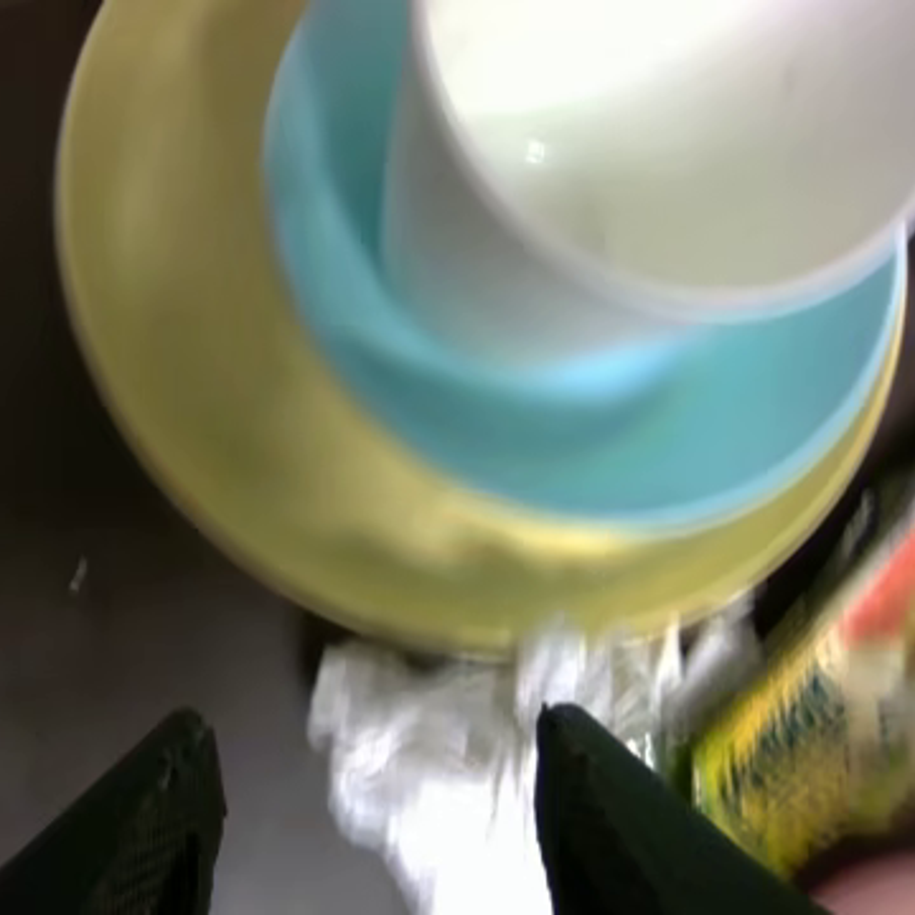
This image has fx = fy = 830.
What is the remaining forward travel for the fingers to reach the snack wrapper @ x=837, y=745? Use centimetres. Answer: 6 cm
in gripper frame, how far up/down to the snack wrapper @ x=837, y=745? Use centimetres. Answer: down: 6 cm
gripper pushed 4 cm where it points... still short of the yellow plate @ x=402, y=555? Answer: yes
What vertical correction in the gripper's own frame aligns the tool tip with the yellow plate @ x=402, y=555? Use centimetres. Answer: down: 2 cm
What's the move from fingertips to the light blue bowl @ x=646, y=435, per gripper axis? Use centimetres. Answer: right: 5 cm; up: 1 cm; forward: 7 cm
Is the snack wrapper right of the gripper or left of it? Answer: right
